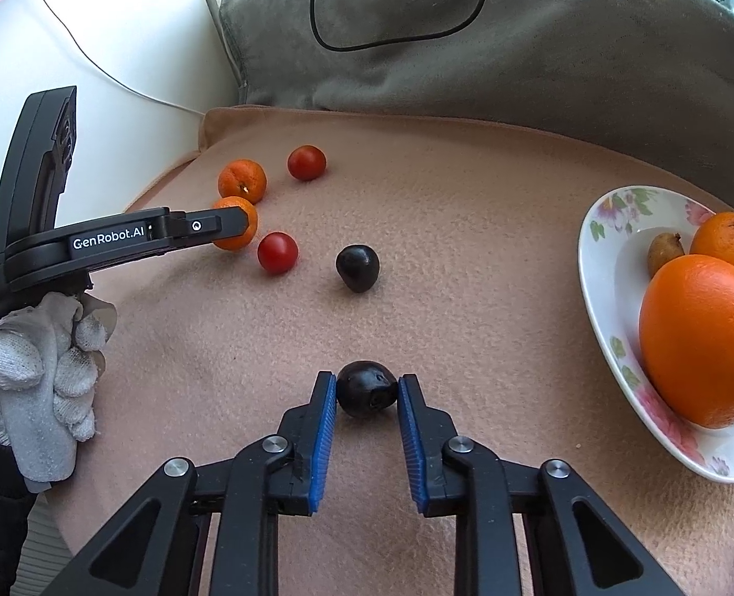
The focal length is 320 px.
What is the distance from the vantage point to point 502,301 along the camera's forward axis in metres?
0.149

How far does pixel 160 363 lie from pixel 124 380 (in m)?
0.034

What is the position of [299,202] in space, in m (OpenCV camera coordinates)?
(-0.050, -0.072, 0.235)

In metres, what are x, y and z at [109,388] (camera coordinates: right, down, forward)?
(-0.170, 0.060, 0.158)

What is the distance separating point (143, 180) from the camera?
315 millimetres

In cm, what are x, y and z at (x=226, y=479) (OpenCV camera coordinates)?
(-3.3, 4.3, 6.3)

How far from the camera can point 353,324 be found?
0.159 metres

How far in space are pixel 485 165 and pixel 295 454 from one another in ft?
0.746

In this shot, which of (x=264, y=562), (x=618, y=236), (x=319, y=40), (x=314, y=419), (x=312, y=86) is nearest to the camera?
(x=264, y=562)

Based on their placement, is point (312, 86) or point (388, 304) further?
point (312, 86)

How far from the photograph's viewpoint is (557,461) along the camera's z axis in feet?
0.207

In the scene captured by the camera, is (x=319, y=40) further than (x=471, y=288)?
Yes

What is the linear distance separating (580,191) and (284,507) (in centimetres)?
24.3

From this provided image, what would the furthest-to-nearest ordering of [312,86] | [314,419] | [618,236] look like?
[312,86] > [618,236] > [314,419]

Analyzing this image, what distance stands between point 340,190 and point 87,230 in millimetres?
177

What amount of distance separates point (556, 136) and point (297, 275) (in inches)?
8.94

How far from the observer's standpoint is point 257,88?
33.8cm

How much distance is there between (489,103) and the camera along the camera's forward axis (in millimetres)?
211

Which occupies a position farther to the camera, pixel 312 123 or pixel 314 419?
pixel 312 123

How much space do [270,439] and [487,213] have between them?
173 mm

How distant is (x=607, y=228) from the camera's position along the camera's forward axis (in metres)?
0.133

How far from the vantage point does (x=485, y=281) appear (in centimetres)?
15.8

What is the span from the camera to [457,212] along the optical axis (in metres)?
0.191
